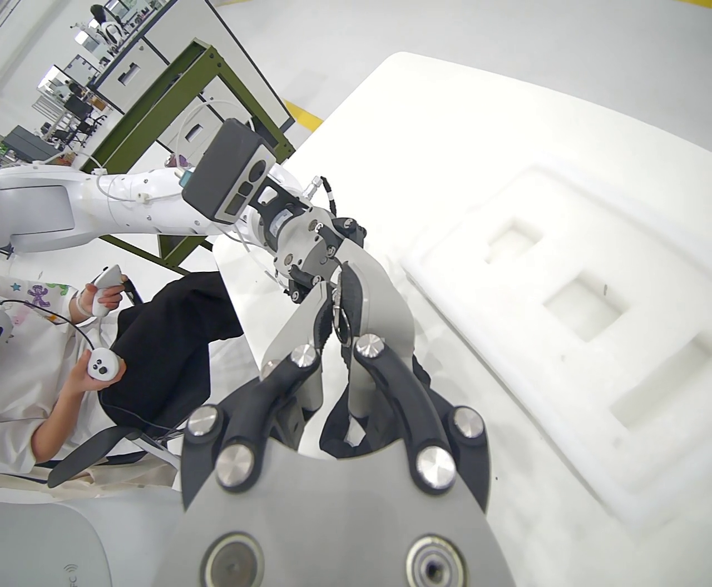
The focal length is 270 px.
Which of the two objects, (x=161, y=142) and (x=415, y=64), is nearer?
(x=415, y=64)

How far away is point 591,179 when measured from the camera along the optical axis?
257 mm

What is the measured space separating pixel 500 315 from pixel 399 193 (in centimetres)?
24.0

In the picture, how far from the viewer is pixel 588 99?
0.950 m

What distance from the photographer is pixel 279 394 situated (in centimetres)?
7.3

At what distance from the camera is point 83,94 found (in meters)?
4.036

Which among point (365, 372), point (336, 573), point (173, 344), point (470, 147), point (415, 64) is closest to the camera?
point (336, 573)

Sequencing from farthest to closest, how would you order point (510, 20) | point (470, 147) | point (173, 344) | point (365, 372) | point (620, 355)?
point (510, 20), point (173, 344), point (470, 147), point (620, 355), point (365, 372)

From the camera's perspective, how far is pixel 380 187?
43.3 cm

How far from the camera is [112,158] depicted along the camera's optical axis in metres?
0.718

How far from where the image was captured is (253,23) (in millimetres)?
3475

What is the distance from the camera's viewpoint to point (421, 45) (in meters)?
1.569

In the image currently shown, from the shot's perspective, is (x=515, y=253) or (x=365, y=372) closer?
(x=365, y=372)

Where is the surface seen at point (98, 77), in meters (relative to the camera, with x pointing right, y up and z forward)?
(-1.316, 1.109, 1.293)

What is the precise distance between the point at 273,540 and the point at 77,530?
37.5 cm

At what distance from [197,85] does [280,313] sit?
0.729m

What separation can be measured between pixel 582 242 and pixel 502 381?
16.0 centimetres

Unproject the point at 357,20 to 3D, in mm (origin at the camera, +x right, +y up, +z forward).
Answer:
(116, 2239, 2112)

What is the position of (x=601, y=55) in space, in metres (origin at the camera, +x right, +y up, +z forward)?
(1.111, 0.986, 0.983)

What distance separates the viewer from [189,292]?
0.601 m

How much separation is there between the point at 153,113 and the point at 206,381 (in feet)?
2.465

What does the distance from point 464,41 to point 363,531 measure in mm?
2089

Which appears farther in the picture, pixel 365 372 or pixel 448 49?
pixel 448 49
